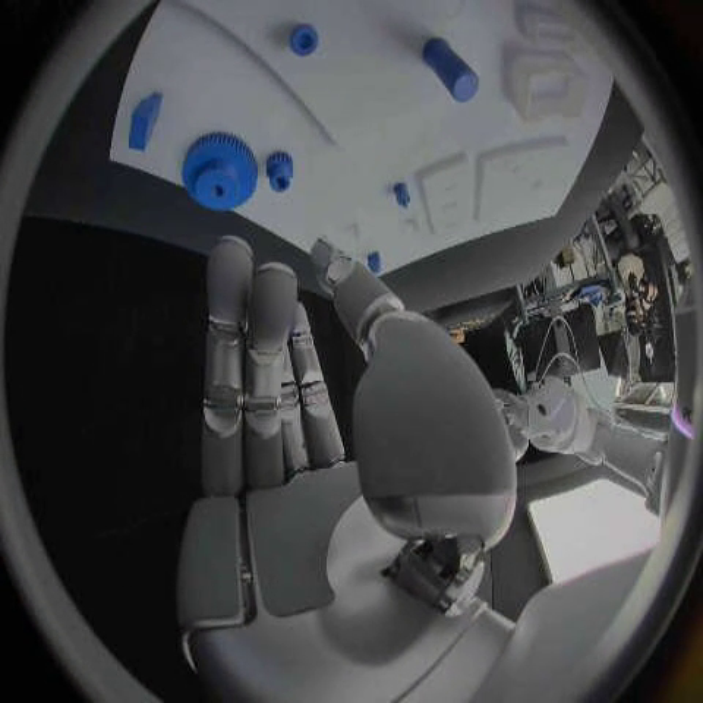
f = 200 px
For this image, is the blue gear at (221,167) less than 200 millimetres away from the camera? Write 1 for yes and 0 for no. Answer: 1
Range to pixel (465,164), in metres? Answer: 0.134
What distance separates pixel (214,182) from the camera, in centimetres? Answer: 10.4
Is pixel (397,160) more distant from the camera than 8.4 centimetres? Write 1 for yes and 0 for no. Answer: 1
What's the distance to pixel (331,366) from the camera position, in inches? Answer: 36.5
